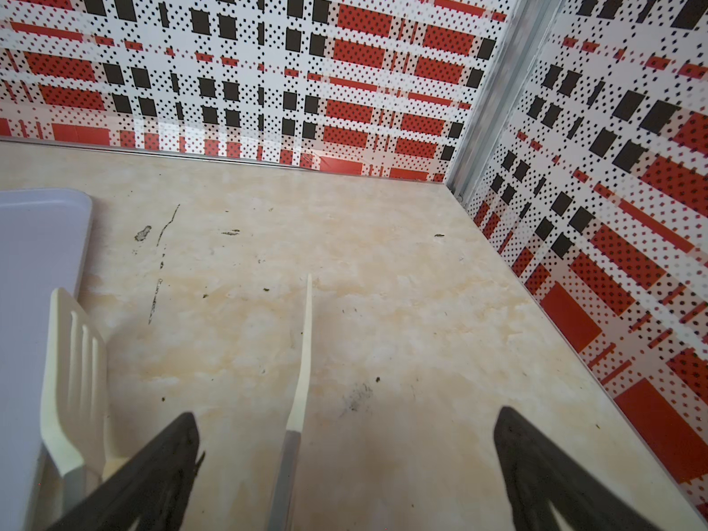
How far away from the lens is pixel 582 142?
1.092 ft

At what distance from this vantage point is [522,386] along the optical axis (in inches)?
9.18

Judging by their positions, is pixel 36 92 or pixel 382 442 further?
pixel 36 92

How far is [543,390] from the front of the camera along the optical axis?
0.769 ft

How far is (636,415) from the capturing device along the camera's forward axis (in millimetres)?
284

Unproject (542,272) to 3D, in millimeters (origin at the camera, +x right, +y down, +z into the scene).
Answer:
(231, 8, 380)

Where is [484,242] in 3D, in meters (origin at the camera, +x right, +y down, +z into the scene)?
(0.157, -0.027, 0.369)

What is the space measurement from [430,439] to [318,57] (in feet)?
1.363

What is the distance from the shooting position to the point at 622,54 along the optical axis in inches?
11.65

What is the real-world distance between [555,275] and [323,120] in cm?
35.7

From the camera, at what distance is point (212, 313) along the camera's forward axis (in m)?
0.221

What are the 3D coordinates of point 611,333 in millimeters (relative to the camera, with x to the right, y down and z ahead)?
(251, 62, 303)

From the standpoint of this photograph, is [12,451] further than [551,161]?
No

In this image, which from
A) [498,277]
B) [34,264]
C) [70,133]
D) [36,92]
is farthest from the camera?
[70,133]

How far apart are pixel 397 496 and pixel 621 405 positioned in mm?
264

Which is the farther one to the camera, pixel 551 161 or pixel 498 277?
pixel 551 161

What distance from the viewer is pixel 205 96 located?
393 millimetres

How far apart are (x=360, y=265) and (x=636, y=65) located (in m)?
0.310

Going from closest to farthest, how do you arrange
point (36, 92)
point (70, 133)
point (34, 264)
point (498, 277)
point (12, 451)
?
point (12, 451), point (34, 264), point (498, 277), point (36, 92), point (70, 133)

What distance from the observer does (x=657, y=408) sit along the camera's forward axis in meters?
0.268

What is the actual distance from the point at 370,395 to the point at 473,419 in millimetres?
71

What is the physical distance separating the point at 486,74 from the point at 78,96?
0.543 metres

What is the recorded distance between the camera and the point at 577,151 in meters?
0.338
